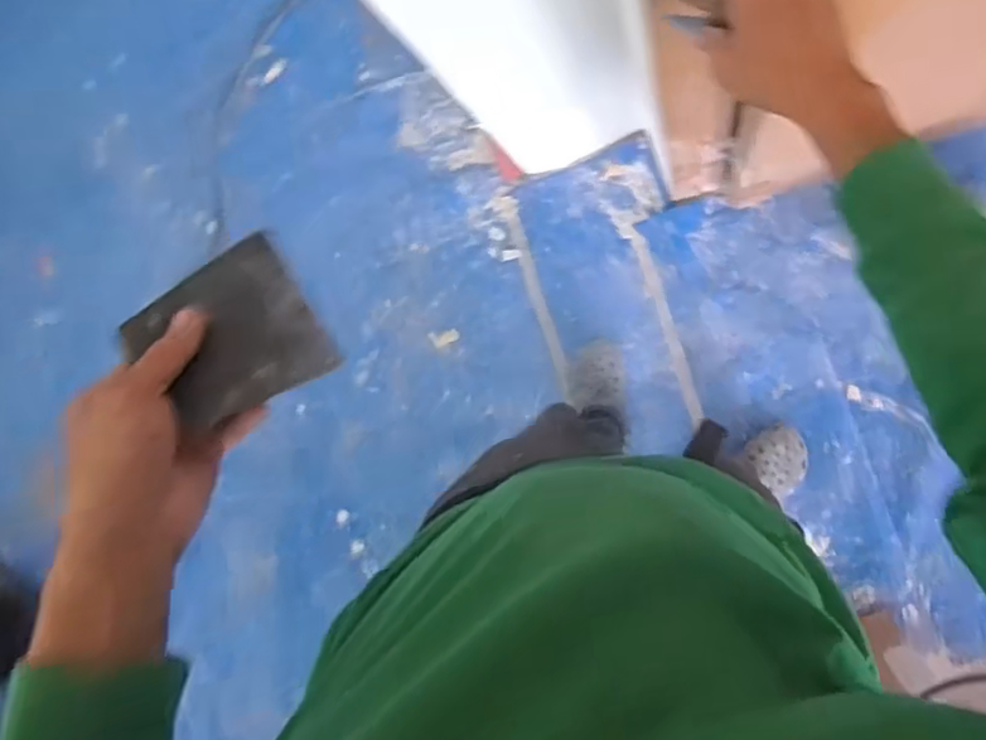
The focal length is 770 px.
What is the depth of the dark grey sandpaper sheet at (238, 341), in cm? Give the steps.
Endpoints: (123, 360), (286, 260)
Actual span ≈ 11.0 cm
Span in the image = √((286 − 123)² + (360 − 260)²) = 191 px
Distance from the camera = focal length × actual span ÷ span in the image = 770 × 11.0 ÷ 191 = 44.3 cm
